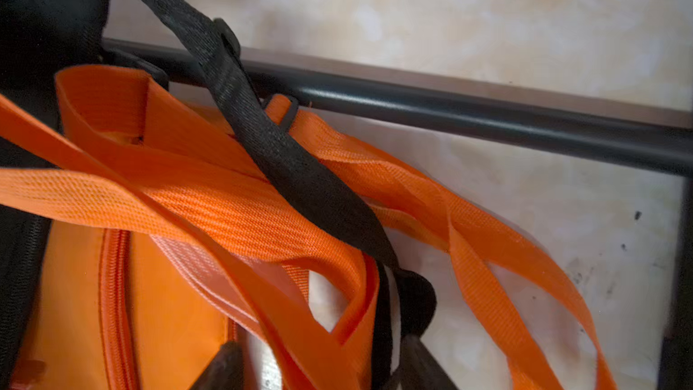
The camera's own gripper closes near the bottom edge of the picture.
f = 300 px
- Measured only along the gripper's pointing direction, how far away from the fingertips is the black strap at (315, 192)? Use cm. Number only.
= 6.1
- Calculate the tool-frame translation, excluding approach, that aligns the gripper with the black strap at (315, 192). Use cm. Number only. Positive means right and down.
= -0.8, -2.3
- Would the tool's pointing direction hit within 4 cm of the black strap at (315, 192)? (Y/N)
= Y
